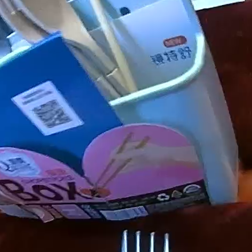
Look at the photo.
the carton seen at (61, 153)–point (94, 123) distance = 2.5 cm
camera-to-point (157, 173) distance = 13.2 cm
range to the carton seen at (61, 153) = 12.8 cm
point (24, 146) observed depth = 13.0 cm
